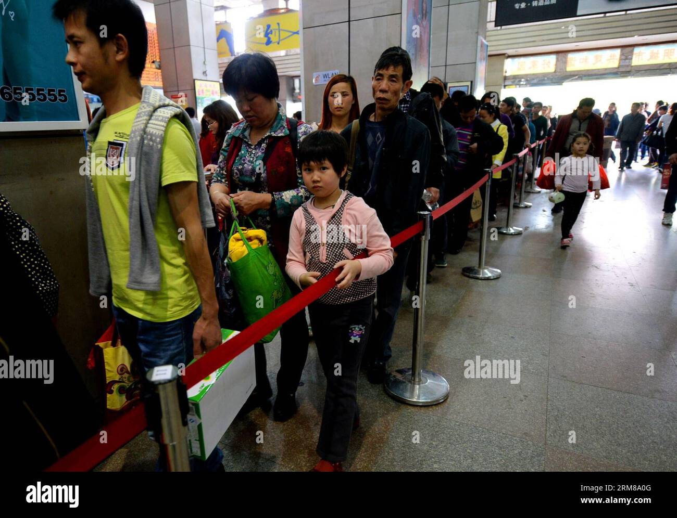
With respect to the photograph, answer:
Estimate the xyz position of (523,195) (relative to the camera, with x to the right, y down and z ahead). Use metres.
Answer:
(3.83, -1.31, 8.93)

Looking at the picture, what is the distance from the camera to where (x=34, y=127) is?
2090mm

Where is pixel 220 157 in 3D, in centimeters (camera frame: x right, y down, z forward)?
(-66, -57, 241)

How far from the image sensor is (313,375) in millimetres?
3102

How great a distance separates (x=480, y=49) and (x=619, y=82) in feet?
43.9

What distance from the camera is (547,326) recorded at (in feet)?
12.2

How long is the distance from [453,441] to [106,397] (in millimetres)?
1822

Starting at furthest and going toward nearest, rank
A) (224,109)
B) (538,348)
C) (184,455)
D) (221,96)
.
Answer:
1. (221,96)
2. (224,109)
3. (538,348)
4. (184,455)

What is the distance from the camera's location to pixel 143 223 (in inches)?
54.9

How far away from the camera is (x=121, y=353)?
2.03 m

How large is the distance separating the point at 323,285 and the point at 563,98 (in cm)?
2199

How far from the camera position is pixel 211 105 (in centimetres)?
404

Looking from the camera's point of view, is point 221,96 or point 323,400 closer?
point 323,400

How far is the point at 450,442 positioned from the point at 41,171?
8.55 ft

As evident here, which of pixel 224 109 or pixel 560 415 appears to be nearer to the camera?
pixel 560 415

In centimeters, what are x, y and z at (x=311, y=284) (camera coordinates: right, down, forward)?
(-12, 11, 188)

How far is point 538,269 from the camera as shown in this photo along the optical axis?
5.20m

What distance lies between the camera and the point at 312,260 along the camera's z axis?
2.08 meters

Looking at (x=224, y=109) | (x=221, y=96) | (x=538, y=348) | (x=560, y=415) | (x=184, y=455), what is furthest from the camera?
(x=221, y=96)

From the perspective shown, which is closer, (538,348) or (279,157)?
(279,157)

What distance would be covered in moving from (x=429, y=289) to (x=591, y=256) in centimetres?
251

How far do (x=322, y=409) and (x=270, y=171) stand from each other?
1497 millimetres

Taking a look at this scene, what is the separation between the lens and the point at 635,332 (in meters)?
3.60
